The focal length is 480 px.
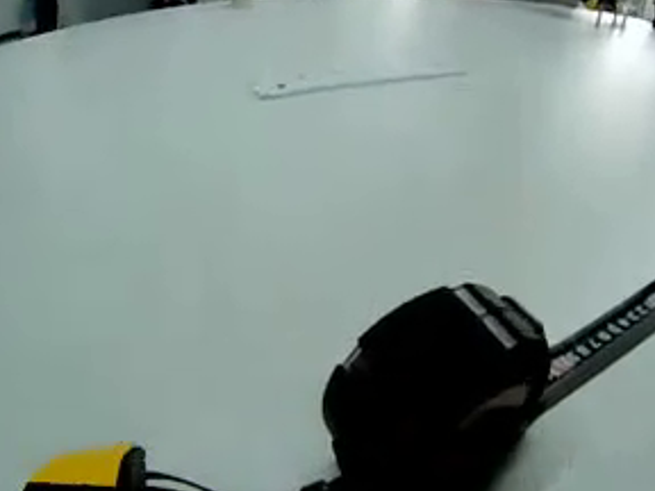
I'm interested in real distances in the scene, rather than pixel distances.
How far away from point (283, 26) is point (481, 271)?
65.9 centimetres

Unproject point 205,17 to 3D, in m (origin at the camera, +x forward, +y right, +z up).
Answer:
(0.851, -0.259, 0.436)

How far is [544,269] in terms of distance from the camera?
0.987 ft

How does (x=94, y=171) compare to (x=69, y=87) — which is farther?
(x=69, y=87)

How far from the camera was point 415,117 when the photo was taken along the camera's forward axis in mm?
492

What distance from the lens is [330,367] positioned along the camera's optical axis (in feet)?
0.795

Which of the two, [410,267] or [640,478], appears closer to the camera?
[640,478]

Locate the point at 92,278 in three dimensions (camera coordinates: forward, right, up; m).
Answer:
(0.287, -0.155, -0.022)

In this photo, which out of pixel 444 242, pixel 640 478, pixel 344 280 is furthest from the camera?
pixel 444 242

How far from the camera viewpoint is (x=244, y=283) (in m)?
0.289

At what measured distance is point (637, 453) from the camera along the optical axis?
0.620 feet

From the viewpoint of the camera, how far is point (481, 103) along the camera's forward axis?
1.763 ft

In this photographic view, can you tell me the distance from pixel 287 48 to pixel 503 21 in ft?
1.955

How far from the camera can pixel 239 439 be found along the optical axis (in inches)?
8.20

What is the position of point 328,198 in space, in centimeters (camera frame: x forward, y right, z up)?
(36.2, 0.0, 3.5)

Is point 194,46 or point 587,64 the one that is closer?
point 194,46

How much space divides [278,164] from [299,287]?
0.485 feet

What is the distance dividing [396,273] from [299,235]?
0.073 metres

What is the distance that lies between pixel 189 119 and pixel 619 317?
0.426m

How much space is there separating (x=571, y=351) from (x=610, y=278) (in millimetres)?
94

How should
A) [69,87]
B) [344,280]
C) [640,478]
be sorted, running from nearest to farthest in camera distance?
[640,478] → [344,280] → [69,87]

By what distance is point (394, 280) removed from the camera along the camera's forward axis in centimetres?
29.3

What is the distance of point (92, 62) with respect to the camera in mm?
645
